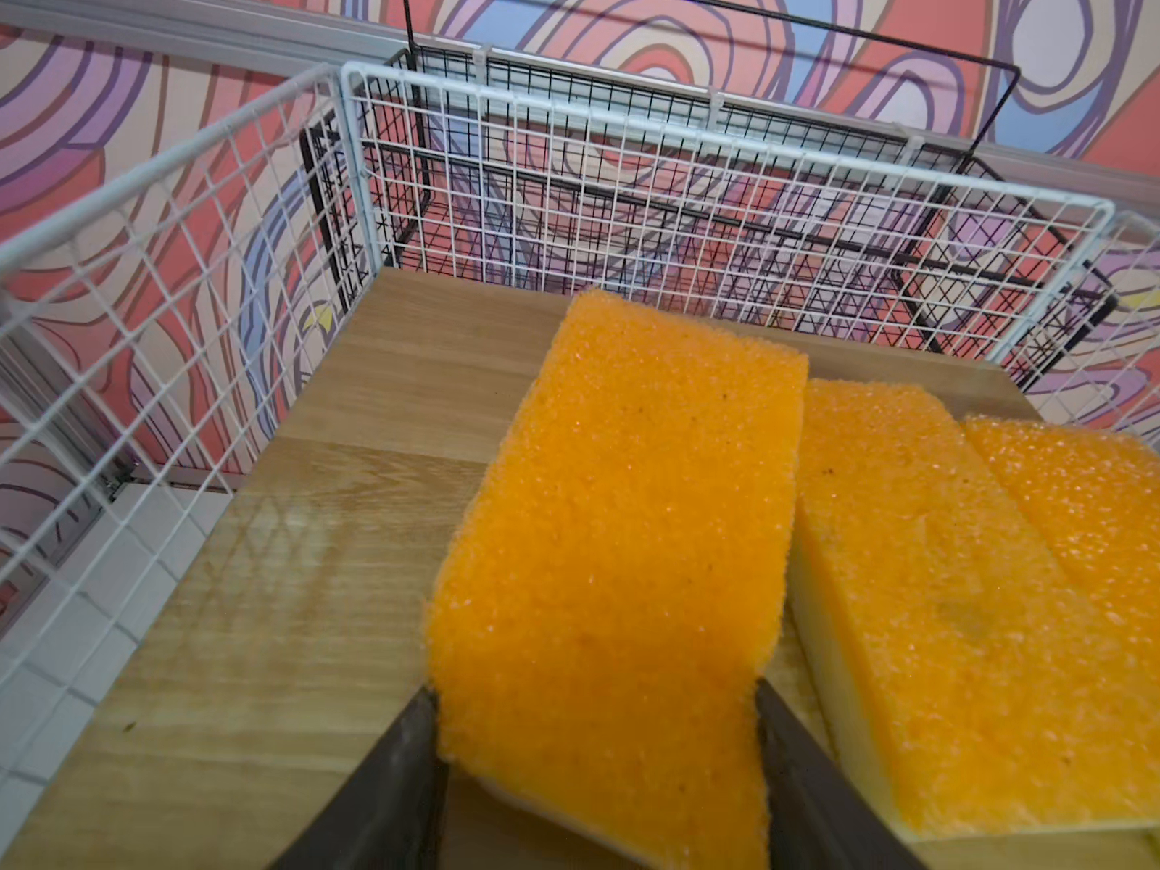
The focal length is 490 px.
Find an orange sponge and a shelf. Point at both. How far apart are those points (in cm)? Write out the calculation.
Orange sponge: pixel (616, 512), depth ≈ 9.8 cm
Shelf: pixel (344, 542), depth ≈ 12.5 cm
Difference across the image ≈ 7.0 cm
Depth difference = 12.5 − 9.8 = 2.7 cm
Total distance = √(difference across the image² + depth difference²) = √(7.0² + 2.7²) = 7.5 cm
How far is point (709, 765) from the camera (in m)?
0.08
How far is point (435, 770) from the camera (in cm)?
8.4
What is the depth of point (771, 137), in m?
0.32
